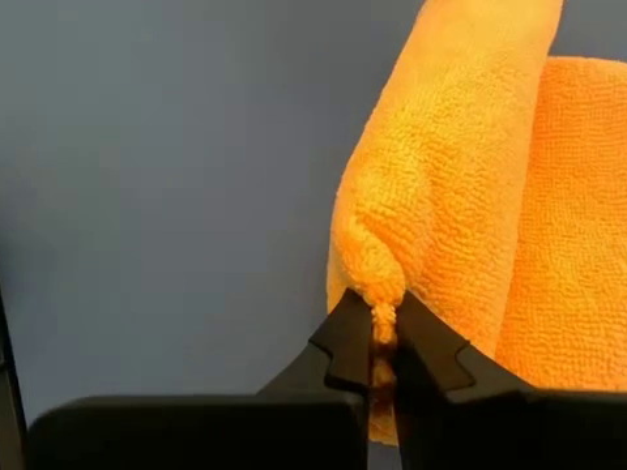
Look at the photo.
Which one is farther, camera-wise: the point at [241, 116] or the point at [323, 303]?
the point at [241, 116]

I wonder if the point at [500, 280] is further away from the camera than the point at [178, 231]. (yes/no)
no

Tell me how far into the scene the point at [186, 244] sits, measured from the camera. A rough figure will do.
15 cm

